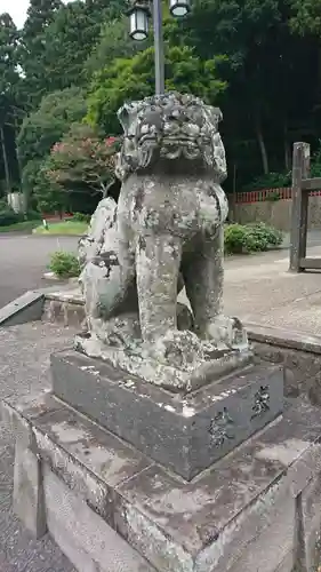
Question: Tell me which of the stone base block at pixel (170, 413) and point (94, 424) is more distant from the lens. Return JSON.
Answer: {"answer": "point (94, 424)"}

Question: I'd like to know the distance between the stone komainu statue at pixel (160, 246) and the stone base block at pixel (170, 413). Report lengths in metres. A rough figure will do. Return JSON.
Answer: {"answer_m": 0.5}

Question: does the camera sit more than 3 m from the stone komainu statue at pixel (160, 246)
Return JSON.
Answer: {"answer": false}

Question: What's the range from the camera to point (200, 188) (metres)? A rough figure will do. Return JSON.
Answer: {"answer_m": 1.8}

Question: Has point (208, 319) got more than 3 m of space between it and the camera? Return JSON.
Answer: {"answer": false}

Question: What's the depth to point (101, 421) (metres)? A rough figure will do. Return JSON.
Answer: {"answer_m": 1.9}

